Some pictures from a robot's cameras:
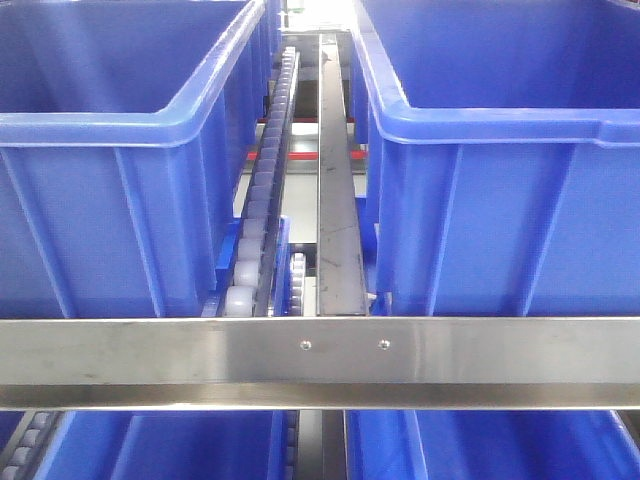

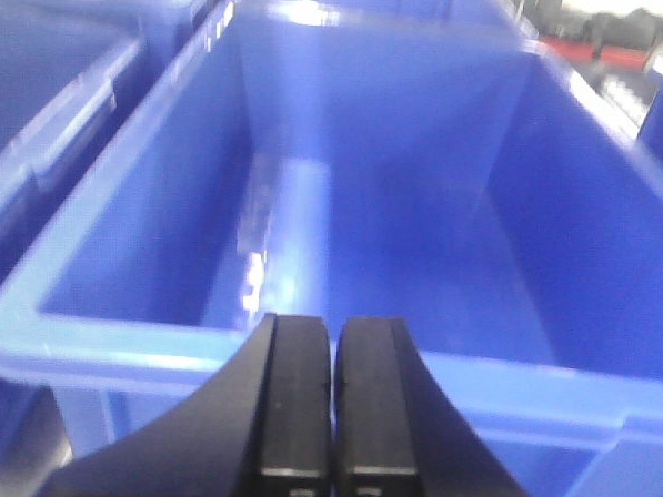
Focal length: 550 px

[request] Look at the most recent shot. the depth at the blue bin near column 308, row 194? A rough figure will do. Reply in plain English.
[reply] That's 0.60 m.
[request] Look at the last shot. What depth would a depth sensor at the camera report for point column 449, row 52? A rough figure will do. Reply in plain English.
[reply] The depth is 0.58 m.
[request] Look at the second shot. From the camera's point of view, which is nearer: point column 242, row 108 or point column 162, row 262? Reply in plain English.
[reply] Point column 162, row 262 is nearer.
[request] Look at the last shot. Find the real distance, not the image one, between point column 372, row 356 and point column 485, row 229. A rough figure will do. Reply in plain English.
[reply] It's about 0.52 m.
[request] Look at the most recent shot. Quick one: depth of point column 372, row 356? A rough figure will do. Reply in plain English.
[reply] I'd estimate 0.11 m.
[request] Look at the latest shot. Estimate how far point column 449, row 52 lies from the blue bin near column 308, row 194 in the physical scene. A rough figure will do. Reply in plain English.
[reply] They're about 0.21 m apart.
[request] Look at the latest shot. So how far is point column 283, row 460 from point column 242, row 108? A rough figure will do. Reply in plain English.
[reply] Estimated: 0.56 m.
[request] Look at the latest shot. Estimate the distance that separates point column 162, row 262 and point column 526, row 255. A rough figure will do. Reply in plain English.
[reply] Roughly 0.34 m in a straight line.
